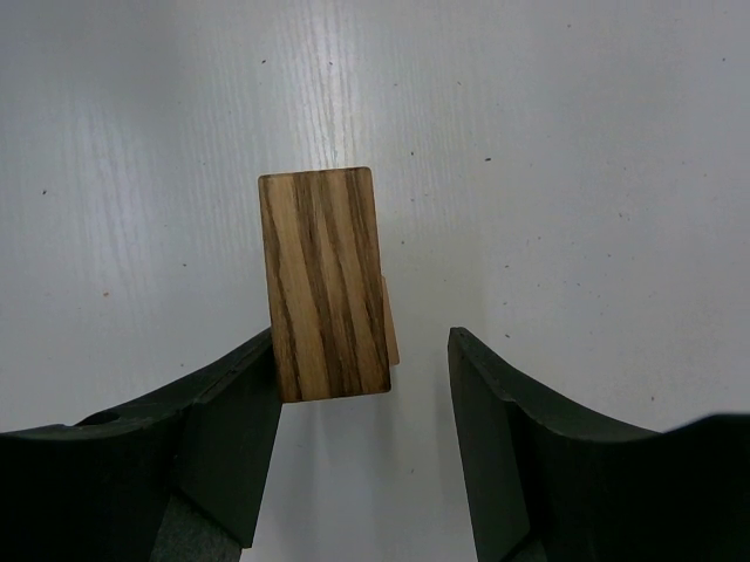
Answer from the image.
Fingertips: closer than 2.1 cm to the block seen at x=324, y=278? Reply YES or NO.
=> NO
